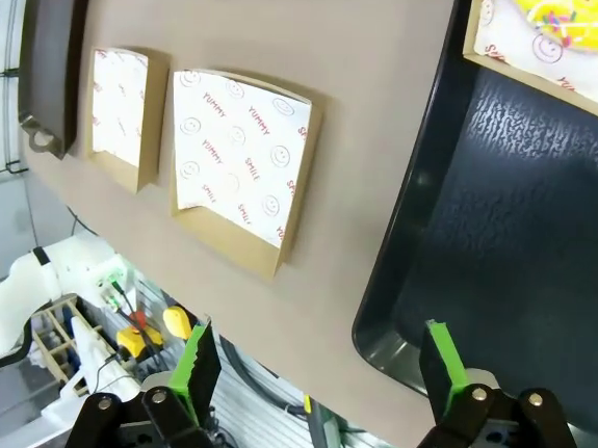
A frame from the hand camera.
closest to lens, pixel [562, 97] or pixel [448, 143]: Pixel [562, 97]
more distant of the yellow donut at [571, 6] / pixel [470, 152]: Pixel [470, 152]
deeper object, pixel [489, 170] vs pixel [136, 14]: Pixel [136, 14]
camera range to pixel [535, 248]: 197 mm
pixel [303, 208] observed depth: 292 mm
